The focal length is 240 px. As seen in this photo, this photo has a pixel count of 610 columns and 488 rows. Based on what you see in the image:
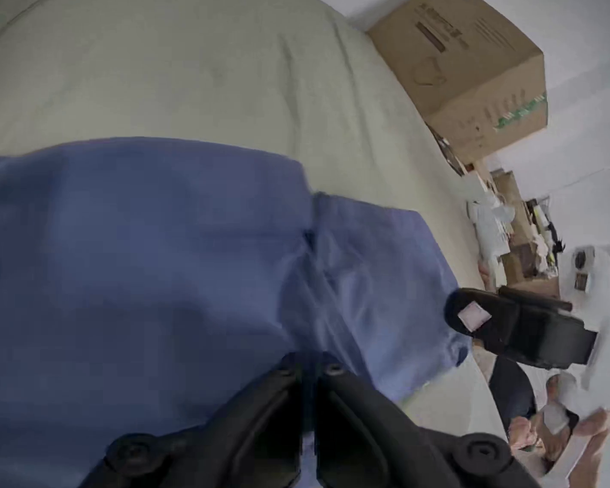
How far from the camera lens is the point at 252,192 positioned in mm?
131

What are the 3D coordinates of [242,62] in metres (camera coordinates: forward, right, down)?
(0.191, -0.061, -0.177)

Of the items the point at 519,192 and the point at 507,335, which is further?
the point at 519,192

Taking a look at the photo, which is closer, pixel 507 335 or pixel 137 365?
pixel 137 365

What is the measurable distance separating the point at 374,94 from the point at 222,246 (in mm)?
438

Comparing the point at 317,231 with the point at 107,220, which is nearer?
the point at 107,220

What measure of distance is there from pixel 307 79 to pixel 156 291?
27.9 cm

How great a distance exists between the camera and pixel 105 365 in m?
0.068

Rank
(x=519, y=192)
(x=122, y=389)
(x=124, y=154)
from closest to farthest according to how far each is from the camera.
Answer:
(x=122, y=389)
(x=124, y=154)
(x=519, y=192)

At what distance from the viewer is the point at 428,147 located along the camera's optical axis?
52.5 centimetres

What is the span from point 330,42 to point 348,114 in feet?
0.902

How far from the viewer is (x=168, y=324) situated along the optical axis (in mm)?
90

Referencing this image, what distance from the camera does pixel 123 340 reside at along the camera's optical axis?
76mm

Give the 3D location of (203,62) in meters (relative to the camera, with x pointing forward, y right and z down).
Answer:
(0.161, -0.087, -0.157)

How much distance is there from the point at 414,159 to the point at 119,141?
1.416 feet

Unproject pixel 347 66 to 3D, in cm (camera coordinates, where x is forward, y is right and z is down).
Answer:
(37.6, 7.8, -33.3)

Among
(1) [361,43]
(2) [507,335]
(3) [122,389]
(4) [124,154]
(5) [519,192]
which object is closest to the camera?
(3) [122,389]

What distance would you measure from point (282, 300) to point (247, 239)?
3.7 cm

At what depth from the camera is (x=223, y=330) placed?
10.3cm

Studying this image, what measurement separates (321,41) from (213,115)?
1.200 ft

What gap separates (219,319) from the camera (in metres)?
0.104

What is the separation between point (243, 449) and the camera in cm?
4.8

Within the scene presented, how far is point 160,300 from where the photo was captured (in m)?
0.091
